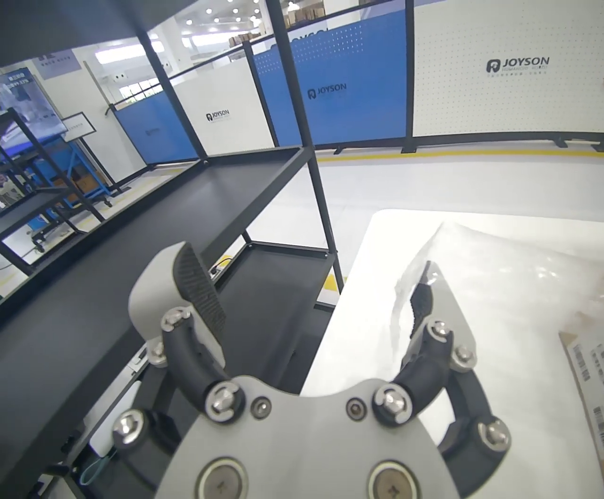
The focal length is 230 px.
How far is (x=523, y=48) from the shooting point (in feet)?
4.340

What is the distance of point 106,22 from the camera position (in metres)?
0.341

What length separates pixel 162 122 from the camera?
9.862ft

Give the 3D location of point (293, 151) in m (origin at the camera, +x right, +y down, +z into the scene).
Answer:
(-0.037, -0.236, 0.539)

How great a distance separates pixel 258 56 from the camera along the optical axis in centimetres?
205.4

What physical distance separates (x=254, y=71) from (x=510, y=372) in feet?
9.182

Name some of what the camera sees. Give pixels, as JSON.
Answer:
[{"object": "clear plastic bag", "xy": [496, 284]}]

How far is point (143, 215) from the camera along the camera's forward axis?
50.5cm

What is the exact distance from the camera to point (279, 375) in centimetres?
51.3

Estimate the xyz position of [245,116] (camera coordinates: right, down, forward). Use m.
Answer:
(-0.722, -1.507, 2.512)

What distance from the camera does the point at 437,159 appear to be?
6.151ft

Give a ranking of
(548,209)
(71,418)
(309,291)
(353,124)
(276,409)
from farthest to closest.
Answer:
(353,124) → (548,209) → (309,291) → (71,418) → (276,409)

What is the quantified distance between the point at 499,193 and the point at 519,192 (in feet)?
0.360

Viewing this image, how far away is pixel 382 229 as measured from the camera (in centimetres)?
41.2

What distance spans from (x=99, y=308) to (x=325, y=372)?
0.299 metres

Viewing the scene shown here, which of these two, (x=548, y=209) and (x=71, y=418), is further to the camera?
(x=548, y=209)

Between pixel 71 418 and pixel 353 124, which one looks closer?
pixel 71 418

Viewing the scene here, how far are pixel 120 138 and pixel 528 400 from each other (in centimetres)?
481.1
